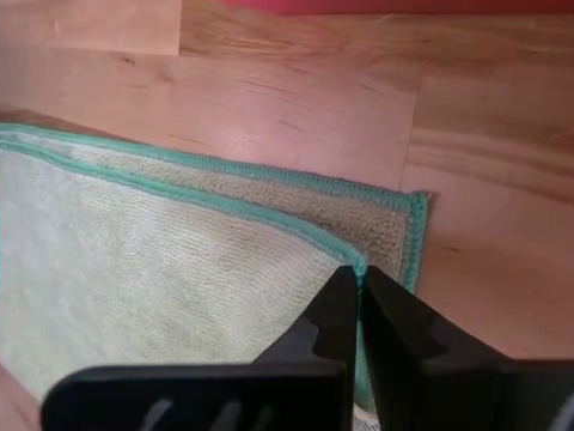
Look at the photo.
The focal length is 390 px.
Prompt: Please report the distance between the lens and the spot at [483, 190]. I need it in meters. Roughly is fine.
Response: 0.11 m

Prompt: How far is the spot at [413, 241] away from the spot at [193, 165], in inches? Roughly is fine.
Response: 4 in

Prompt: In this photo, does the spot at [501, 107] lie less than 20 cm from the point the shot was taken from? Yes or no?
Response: yes

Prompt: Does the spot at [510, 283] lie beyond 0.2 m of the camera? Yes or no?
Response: no

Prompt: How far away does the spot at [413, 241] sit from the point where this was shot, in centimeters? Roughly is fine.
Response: 12 cm

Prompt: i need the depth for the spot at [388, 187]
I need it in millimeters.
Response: 125 mm

